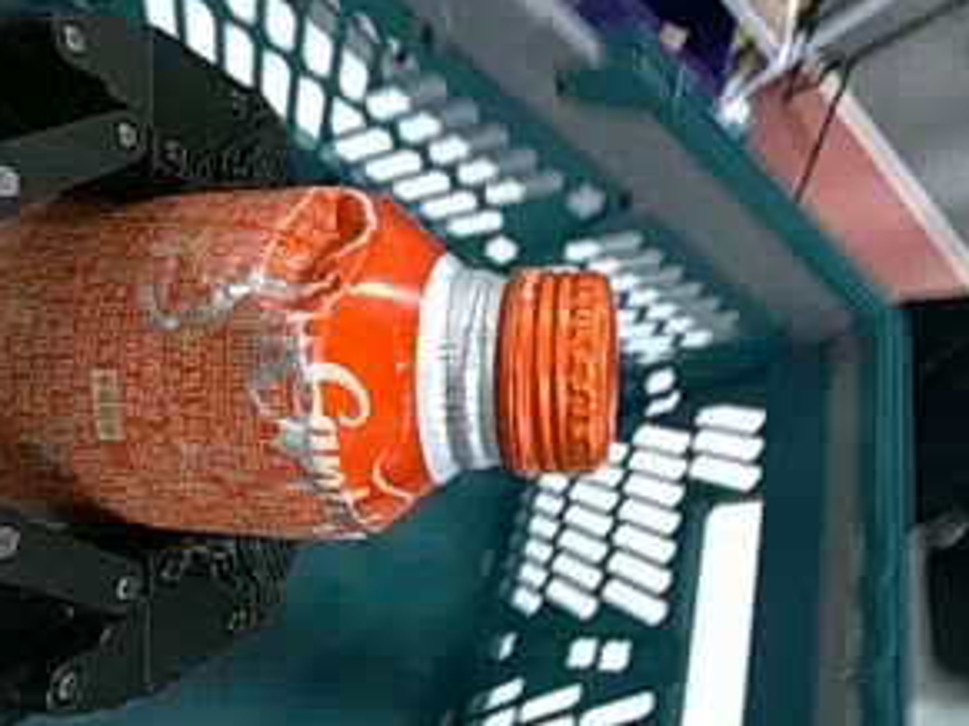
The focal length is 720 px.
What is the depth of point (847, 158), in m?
2.926
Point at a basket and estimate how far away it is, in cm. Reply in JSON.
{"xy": [647, 611], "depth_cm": 32.2}
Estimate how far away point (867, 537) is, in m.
0.259
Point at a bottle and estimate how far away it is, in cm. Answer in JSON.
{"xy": [251, 367], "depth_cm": 12.8}
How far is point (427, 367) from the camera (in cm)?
14.0
